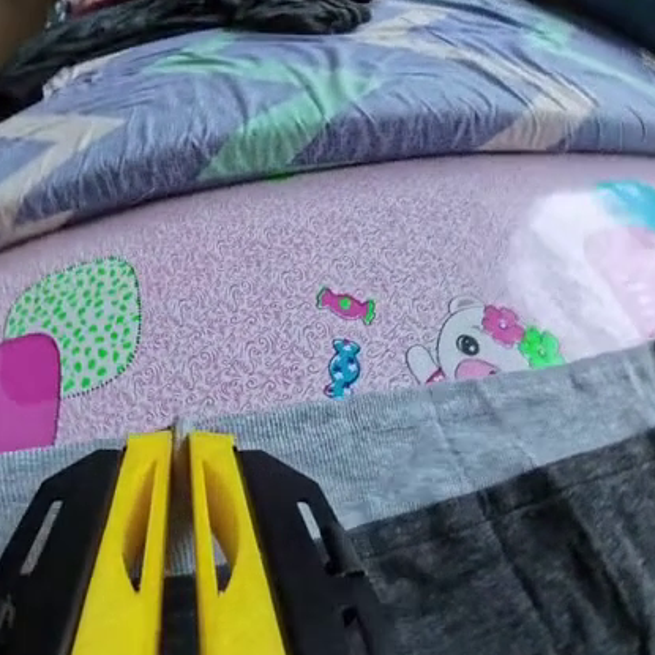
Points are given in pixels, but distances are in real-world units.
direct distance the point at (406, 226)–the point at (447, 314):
10.4 centimetres.
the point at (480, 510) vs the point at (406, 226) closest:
The point at (480, 510).
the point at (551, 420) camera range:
28.1 centimetres.
